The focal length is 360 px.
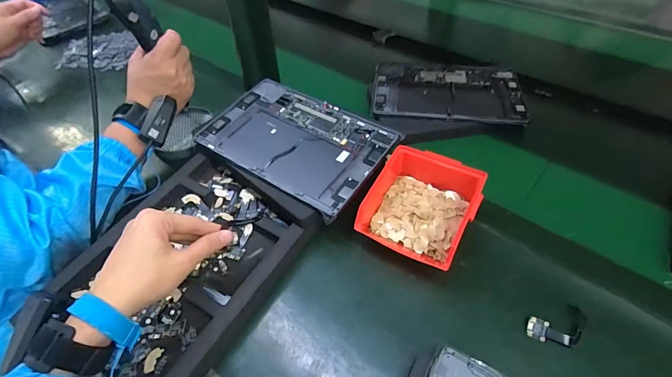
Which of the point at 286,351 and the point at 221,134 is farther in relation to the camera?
the point at 221,134

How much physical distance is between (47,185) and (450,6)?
1016 mm

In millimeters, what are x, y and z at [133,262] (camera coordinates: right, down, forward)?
(-185, 67, 329)

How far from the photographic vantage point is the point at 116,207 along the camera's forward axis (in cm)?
48.7

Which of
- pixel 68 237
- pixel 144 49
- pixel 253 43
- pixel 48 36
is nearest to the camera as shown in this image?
pixel 68 237

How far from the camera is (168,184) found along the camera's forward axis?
0.50 meters

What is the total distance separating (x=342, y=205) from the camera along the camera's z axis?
440 millimetres

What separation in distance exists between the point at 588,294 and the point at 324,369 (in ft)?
0.99

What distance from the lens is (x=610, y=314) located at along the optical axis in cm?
38.4

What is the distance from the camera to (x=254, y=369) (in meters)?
0.38

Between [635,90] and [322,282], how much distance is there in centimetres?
143.6

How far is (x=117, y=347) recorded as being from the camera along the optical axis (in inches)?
12.52

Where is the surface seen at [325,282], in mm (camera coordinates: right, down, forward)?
(-13, 118, 451)

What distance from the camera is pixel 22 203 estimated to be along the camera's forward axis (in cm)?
42.7

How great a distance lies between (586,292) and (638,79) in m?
1.22

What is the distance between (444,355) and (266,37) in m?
0.51

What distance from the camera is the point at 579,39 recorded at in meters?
1.12

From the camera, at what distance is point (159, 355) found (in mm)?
384

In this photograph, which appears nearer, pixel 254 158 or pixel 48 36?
pixel 254 158

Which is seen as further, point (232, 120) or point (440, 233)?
point (232, 120)

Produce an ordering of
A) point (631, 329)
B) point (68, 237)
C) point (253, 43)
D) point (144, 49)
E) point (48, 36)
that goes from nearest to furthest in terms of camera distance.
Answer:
point (631, 329) → point (68, 237) → point (144, 49) → point (253, 43) → point (48, 36)

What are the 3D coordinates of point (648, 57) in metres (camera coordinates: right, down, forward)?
(0.973, -0.408, 1.127)

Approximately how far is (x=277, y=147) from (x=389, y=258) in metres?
0.22
